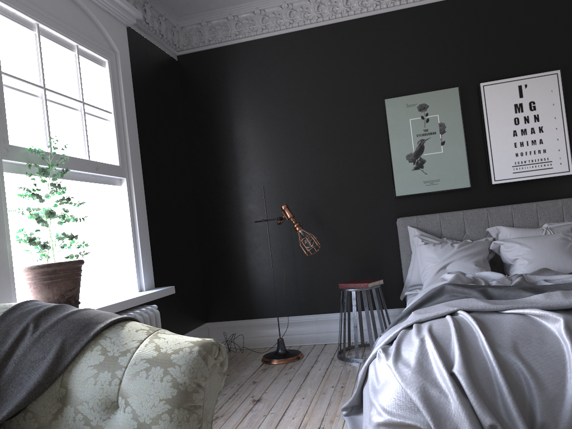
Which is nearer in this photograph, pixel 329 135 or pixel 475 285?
pixel 475 285

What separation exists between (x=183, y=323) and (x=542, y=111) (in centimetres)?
428

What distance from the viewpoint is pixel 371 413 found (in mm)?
2713

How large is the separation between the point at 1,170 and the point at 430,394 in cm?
272

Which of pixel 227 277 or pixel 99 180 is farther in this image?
pixel 227 277

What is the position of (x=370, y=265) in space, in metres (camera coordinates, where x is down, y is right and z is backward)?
(0.45, 0.92, -5.42)

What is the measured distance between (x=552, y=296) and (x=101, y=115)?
3.55m

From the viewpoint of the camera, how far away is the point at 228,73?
577cm

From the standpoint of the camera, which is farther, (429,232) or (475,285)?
(429,232)

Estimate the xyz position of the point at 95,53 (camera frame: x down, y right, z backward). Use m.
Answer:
(-1.39, -1.56, -4.04)

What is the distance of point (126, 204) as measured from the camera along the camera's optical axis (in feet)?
14.0

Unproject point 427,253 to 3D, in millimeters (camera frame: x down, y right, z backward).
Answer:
(275, 1348, -4713)

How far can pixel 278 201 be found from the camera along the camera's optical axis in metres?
5.65

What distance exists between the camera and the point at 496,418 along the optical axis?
2376mm

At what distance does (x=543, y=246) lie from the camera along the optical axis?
172 inches

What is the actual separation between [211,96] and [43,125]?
270 centimetres

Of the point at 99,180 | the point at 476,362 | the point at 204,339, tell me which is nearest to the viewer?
the point at 204,339

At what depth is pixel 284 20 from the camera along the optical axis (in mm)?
5551

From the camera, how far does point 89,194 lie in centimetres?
445

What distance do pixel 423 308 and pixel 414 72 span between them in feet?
9.91

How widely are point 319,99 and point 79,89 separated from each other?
104 inches

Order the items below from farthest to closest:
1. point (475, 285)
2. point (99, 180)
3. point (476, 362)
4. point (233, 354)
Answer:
1. point (233, 354)
2. point (99, 180)
3. point (475, 285)
4. point (476, 362)

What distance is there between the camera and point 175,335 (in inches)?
68.2
